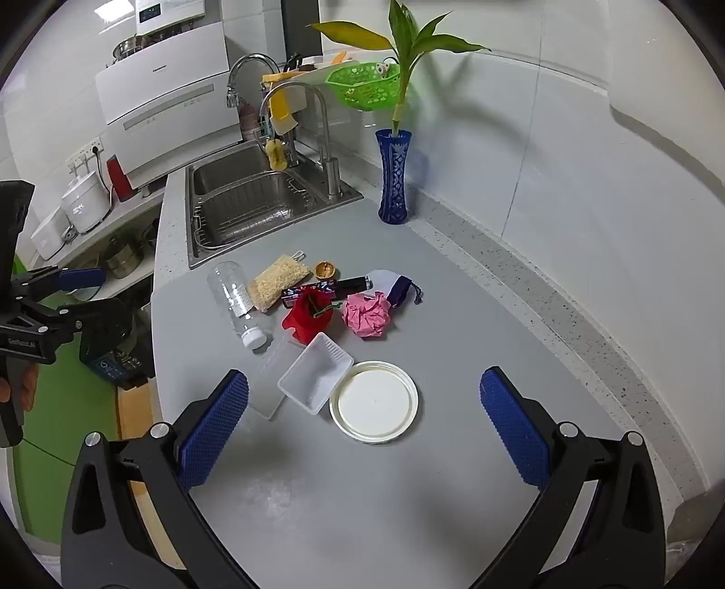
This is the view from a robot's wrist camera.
<question>Distance of pixel (154, 398) from the lens in inches?</question>
<answer>In camera coordinates, pixel (154, 398) has a depth of 42.9 in.</answer>
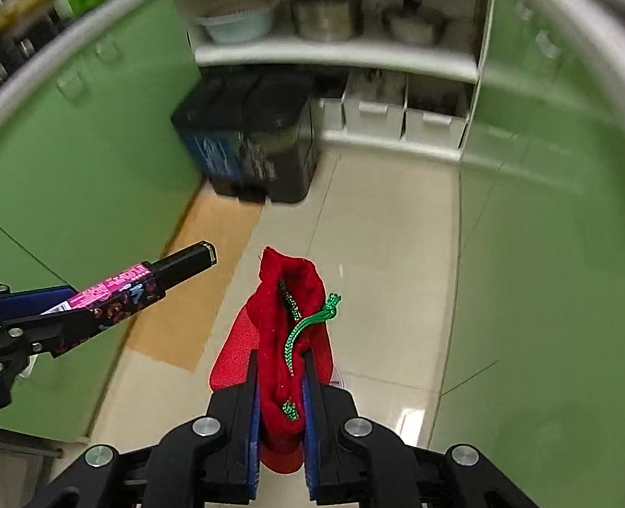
<question>Distance of pixel (423, 247) from the lens in inches?</question>
<answer>In camera coordinates, pixel (423, 247) has a depth of 41.1 in.</answer>
